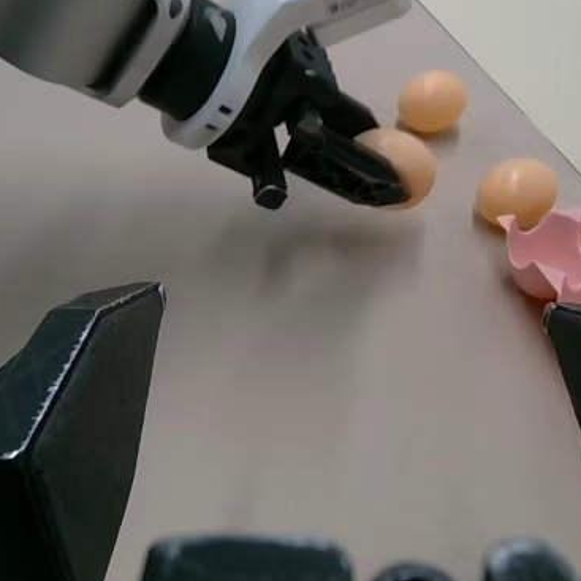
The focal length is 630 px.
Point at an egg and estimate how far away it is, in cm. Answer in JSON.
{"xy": [399, 168], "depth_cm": 30.0}
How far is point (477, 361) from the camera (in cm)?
28.7
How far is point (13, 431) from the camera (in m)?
0.06
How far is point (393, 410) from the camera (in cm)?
25.6
